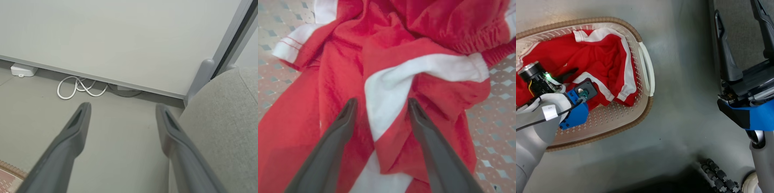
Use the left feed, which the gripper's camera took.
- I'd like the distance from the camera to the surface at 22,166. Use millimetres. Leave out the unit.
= 407
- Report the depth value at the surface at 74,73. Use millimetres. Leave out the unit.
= 654
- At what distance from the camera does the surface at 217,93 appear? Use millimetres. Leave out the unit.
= 262
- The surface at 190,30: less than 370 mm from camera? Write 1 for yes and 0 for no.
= 0
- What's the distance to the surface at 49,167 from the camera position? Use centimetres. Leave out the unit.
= 6.3
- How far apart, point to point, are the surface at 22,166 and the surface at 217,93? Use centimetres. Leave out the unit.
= 48.1
